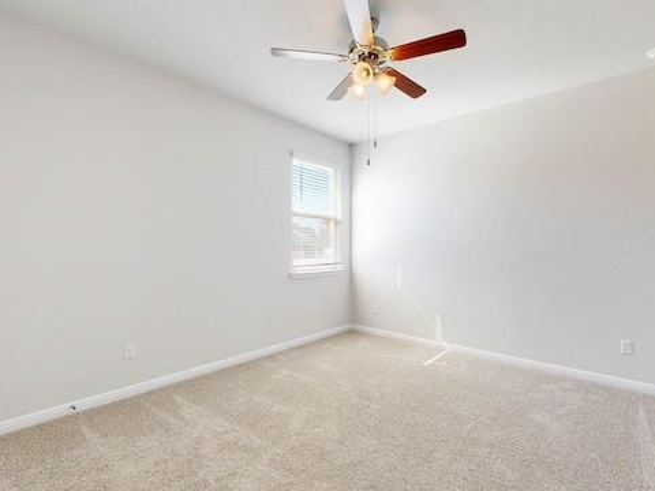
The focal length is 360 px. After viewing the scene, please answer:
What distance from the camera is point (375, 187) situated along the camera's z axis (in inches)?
178

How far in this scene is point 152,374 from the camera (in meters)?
3.05

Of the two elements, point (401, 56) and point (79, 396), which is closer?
point (401, 56)

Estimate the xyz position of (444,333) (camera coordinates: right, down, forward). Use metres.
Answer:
(1.30, 0.97, 3.87)

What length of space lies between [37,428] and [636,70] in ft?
16.0

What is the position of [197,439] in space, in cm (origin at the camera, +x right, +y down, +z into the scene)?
(-75, 114, 223)

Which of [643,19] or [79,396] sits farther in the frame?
[79,396]

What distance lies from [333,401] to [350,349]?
1273 mm

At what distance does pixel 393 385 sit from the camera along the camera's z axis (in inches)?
116

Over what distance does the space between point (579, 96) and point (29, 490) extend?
4.42m

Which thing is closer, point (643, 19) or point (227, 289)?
point (643, 19)

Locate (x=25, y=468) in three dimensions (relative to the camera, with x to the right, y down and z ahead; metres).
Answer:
(-1.52, 1.14, 2.05)

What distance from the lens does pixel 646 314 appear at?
255cm

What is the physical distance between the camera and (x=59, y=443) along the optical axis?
7.45 feet

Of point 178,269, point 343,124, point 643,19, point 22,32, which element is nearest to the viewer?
point 643,19

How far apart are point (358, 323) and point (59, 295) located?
3.12 meters

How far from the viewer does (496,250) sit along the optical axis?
3438 millimetres

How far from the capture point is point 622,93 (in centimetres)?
265

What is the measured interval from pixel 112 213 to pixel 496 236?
10.8 feet

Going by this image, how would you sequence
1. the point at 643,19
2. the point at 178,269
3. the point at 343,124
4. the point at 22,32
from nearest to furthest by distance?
1. the point at 643,19
2. the point at 22,32
3. the point at 178,269
4. the point at 343,124

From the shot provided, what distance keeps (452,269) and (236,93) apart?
108 inches

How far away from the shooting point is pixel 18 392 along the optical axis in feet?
8.12

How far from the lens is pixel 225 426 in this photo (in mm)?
2375
